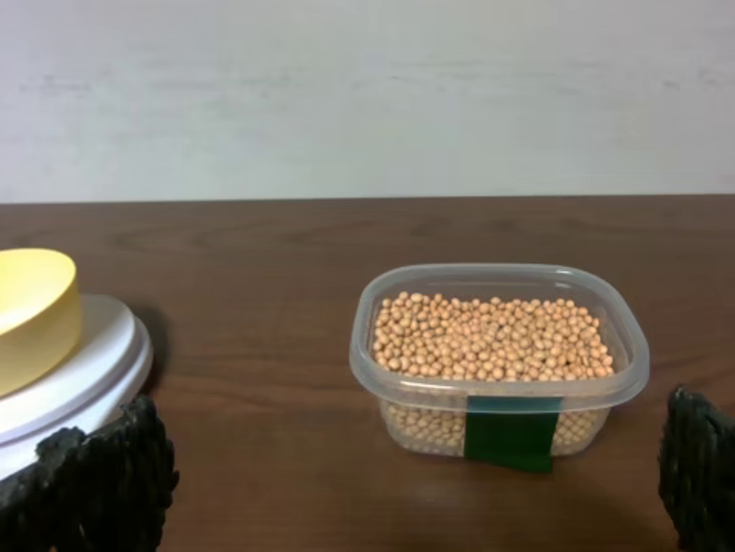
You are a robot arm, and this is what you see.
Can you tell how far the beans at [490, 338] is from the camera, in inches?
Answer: 11in
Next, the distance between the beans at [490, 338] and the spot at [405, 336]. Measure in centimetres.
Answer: 5cm
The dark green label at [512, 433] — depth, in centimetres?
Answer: 26cm
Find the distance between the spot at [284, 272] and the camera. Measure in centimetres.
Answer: 48cm
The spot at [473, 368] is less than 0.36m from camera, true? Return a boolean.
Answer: true
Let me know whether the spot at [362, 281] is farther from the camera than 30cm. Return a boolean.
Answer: true
